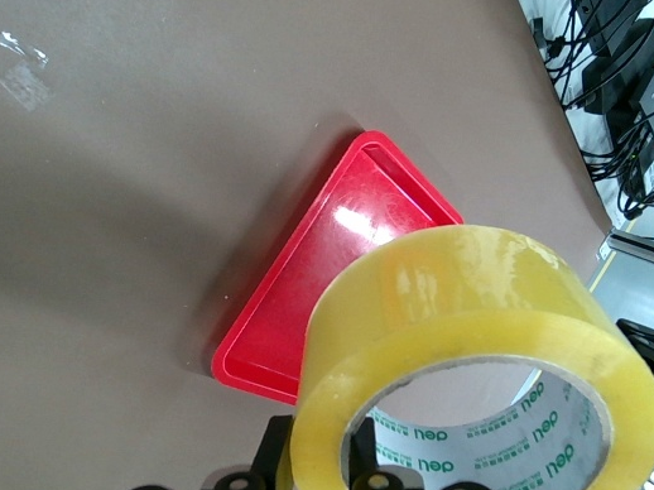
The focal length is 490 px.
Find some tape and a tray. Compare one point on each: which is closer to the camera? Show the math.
Tape: at (475, 317), depth ~ 11.9 cm
Tray: at (323, 267), depth ~ 62.2 cm
Depths: 11.9 < 62.2
Closer to the camera: tape
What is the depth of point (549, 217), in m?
0.944
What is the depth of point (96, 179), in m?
0.424
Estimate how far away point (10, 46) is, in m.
0.356
